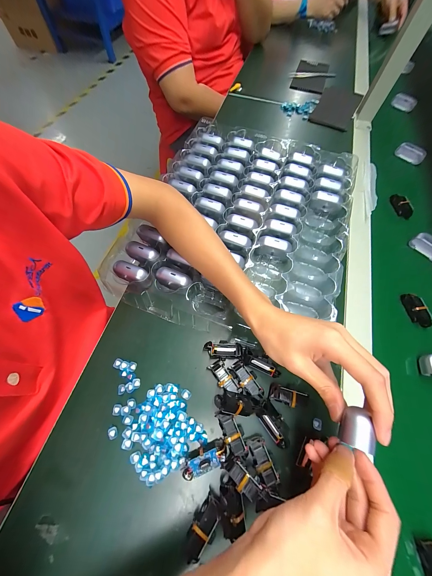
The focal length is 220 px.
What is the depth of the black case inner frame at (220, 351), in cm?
30.7
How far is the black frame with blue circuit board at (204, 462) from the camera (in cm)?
25.3
